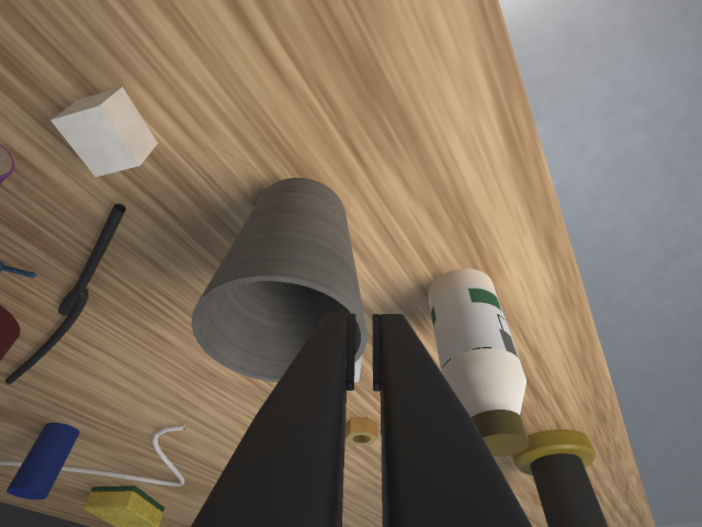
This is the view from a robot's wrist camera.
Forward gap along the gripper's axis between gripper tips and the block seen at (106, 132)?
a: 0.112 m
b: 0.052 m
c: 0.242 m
a

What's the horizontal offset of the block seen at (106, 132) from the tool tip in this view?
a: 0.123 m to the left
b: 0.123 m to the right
a

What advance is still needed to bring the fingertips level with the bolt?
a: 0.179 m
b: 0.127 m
b

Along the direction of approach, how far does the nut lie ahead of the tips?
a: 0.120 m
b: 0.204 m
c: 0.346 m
a

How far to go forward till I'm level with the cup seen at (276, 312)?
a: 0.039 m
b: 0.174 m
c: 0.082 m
c

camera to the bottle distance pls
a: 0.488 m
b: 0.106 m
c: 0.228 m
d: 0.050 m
c

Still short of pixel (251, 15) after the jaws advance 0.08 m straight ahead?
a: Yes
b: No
a

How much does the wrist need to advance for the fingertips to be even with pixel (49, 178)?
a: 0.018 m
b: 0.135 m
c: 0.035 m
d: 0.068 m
b

